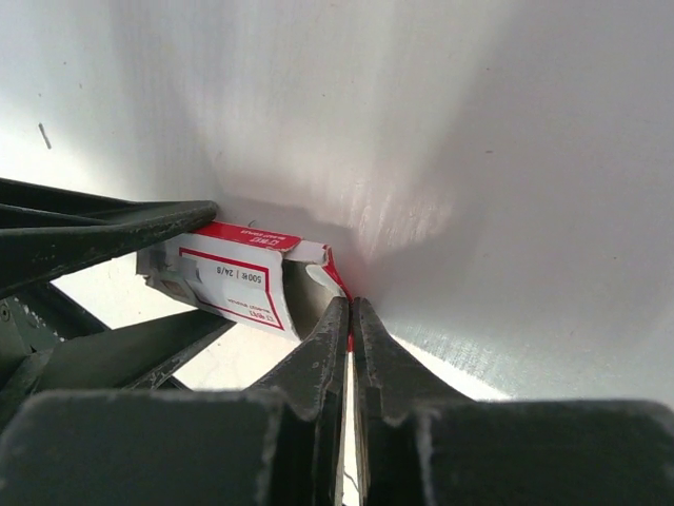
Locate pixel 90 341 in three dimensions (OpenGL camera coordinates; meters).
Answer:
(-0.093, -0.033, -0.174)

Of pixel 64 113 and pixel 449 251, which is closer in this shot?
pixel 449 251

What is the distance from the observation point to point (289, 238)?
0.494 ft

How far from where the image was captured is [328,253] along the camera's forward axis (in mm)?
143

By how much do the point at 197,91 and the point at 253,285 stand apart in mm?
70

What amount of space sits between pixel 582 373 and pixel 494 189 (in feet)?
0.176

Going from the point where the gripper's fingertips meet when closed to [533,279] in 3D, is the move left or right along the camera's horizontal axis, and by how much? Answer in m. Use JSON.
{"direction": "right", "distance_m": 0.046}

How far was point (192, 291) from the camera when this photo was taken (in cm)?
16.9

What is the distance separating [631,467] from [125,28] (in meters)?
0.194

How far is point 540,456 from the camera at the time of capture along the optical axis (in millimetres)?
31

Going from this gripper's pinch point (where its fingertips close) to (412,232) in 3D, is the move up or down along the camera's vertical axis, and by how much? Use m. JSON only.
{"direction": "up", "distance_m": 0.023}

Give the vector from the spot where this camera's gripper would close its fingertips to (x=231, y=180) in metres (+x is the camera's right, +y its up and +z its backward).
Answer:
(-0.042, 0.043, -0.015)

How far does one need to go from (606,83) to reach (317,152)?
0.078 metres

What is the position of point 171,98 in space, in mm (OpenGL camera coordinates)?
(-60, 56, -167)

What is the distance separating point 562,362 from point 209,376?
16.4 cm

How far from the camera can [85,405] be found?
0.034 meters

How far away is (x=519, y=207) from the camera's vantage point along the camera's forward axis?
0.109m

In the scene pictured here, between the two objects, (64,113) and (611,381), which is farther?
(64,113)

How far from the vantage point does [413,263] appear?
13.2cm

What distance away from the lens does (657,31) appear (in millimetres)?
83

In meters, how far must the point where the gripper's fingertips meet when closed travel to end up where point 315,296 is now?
0.015

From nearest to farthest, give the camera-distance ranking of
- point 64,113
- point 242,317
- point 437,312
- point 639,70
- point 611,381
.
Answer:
1. point 639,70
2. point 611,381
3. point 437,312
4. point 242,317
5. point 64,113

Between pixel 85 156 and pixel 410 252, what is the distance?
0.166m

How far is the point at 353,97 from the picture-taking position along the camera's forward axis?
0.125 meters

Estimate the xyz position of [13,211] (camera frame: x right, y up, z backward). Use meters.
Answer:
(-0.097, 0.013, -0.139)

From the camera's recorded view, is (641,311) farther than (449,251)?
No

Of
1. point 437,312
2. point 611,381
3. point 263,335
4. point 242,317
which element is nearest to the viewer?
point 611,381
